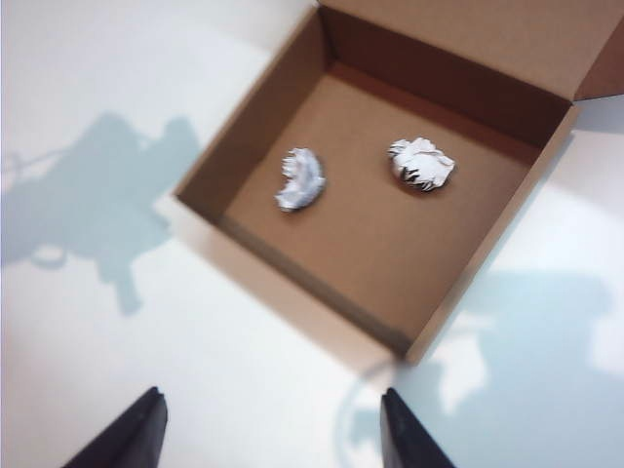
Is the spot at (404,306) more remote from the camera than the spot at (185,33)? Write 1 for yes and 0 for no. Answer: 0
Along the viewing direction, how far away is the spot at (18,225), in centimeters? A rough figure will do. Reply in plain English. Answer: Looks like 45cm.
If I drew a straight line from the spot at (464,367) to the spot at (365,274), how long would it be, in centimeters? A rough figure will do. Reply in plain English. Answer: Somewhere around 9cm.
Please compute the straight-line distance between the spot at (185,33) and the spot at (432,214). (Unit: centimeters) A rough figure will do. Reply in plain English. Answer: 32cm
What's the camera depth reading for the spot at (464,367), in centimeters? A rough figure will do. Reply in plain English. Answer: I'd estimate 30cm.
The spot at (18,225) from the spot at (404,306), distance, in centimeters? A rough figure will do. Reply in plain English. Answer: Approximately 39cm.
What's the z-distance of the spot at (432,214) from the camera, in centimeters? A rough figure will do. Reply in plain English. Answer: Maybe 33cm.
